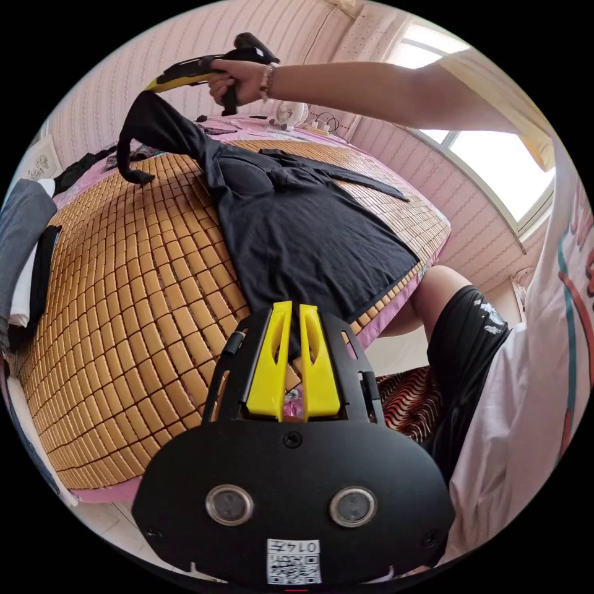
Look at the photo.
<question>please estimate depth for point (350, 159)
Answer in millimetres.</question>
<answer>860 mm.</answer>
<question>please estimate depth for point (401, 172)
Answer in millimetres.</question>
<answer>1538 mm.</answer>
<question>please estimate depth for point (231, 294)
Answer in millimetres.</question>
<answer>268 mm.</answer>
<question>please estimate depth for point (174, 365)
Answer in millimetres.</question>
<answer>195 mm.</answer>
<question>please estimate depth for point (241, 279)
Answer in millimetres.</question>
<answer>270 mm.</answer>
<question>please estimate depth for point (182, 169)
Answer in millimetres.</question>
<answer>395 mm.</answer>
